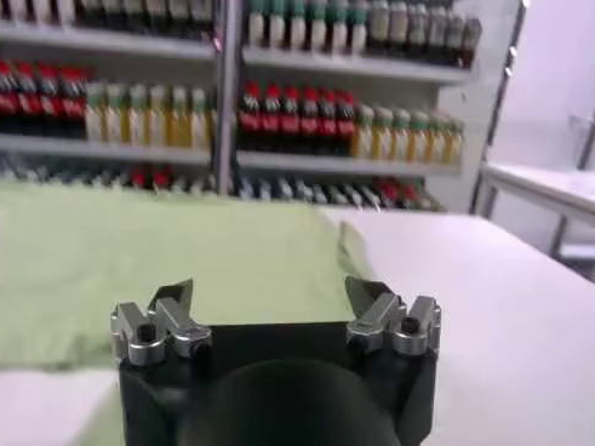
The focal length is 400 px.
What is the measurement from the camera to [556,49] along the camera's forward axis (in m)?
2.178

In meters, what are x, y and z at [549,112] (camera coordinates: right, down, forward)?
(1.438, -0.633, 2.321)

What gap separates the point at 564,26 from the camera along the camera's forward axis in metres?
2.130

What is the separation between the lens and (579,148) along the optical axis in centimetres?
242.8

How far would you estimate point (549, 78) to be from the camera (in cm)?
224.2

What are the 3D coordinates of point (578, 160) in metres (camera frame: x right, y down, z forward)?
(1.693, -0.376, 2.455)

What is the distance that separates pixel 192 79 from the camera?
4.100 ft

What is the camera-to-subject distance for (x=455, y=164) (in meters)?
1.371

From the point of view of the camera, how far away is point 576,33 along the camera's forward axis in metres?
2.153

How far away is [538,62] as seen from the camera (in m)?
2.195

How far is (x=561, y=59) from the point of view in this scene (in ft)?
7.241

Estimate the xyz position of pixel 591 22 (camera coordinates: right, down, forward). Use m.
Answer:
(1.539, -1.050, 2.141)
